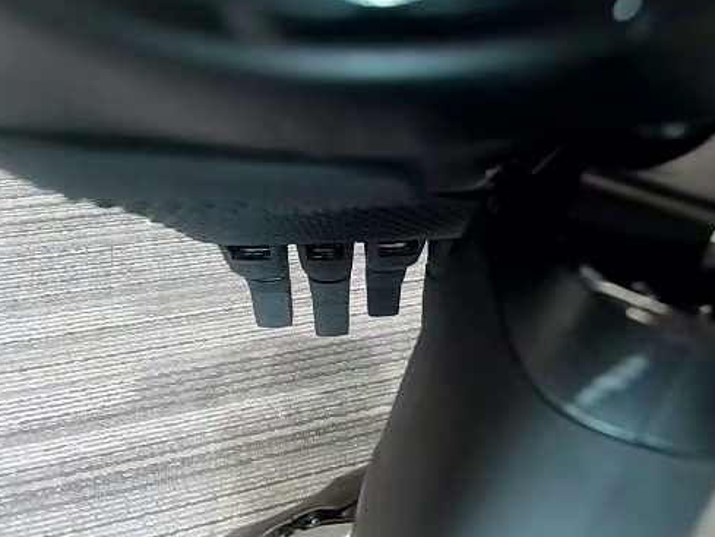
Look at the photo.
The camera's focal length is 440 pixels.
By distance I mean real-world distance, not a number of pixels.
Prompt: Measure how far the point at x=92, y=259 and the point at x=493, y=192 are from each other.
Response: 14.2 inches

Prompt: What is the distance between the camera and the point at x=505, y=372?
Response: 2.5 inches

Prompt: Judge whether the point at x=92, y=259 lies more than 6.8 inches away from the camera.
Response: yes

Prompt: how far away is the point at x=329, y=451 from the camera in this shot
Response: 12.6 inches

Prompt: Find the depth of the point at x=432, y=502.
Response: 2.9 inches

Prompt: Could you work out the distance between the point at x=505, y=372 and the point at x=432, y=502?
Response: 1.1 inches

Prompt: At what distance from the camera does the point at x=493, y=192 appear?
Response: 2.8 inches

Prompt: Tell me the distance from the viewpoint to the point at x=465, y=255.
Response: 2.9 inches

